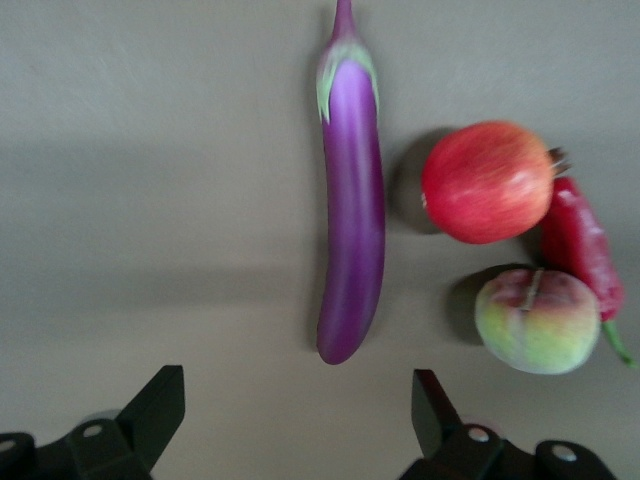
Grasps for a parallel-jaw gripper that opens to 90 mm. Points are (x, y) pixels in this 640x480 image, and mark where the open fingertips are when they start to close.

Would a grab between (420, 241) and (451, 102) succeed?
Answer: No

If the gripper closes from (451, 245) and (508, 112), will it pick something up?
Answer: Yes

